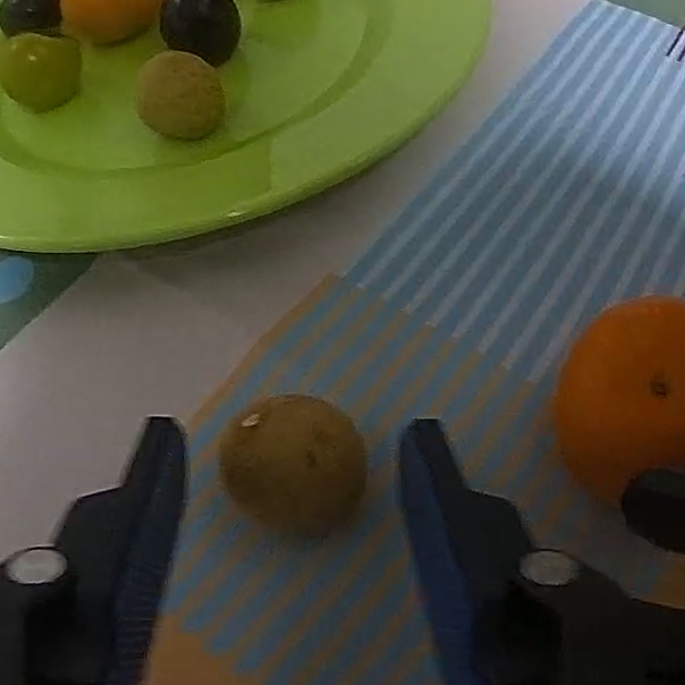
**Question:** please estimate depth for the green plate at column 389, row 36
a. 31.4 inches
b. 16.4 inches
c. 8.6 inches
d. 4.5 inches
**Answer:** c

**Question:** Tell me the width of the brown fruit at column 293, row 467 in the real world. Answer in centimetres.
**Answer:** 2.6 centimetres

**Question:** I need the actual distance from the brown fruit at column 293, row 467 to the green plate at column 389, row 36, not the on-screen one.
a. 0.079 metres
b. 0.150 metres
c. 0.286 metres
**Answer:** b

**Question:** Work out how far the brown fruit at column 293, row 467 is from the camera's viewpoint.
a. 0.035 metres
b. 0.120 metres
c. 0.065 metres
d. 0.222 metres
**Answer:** b

